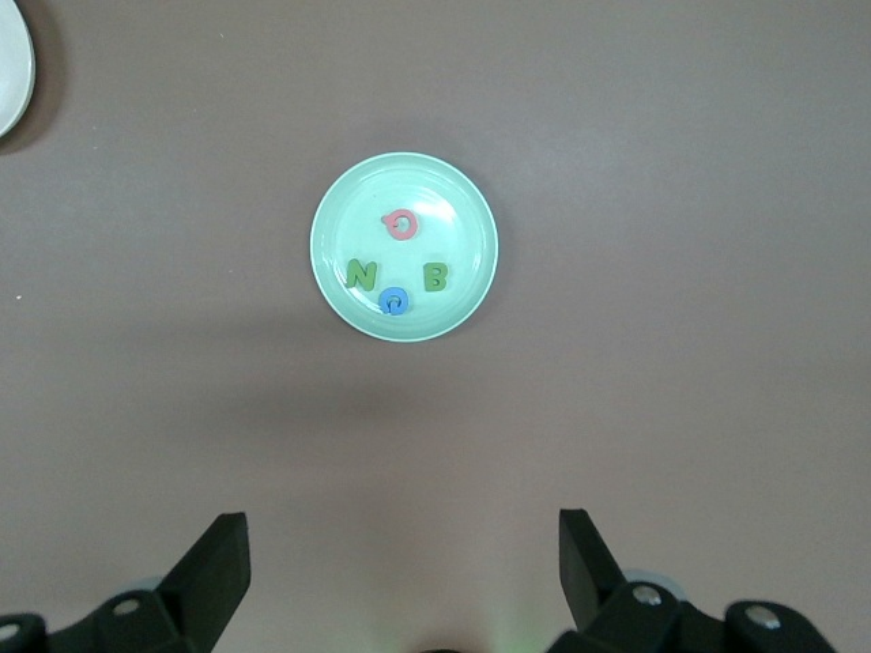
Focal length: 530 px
Width of the mint green plate greater than 300mm?
No.

